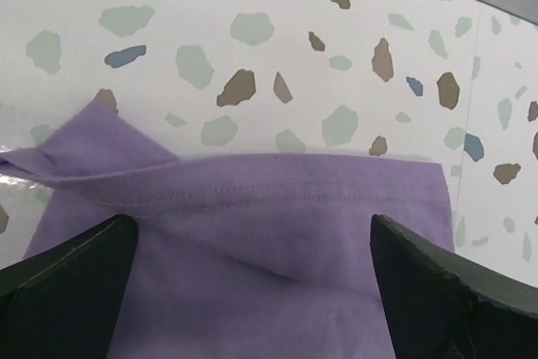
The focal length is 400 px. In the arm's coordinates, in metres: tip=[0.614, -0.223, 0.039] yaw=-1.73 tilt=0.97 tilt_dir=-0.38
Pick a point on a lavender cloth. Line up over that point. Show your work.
Lavender cloth: at (251, 304)
Going straight down, the gripper lands at: (240, 221)
Error right in the image: about 0.007 m
Error up in the image: about -0.034 m
Image right, in the arm's axes = (cos(yaw), sin(yaw)) = (cos(-1.73), sin(-1.73)) = (-0.159, -0.987)
Image up, in the arm's axes = (-sin(yaw), cos(yaw)) = (0.987, -0.159)
Move = error right * image right + error up * image up = 0.007 * (-0.159, -0.987) + (-0.034) * (0.987, -0.159) = (-0.035, -0.002) m
Goal = tip + move = (0.614, -0.223) + (-0.035, -0.002) = (0.579, -0.225) m
Length of the move = sqrt((-0.035)^2 + (-0.002)^2) = 0.035 m
Lined up before moving (within 0.02 m)? 0.035 >= 0.02, so no
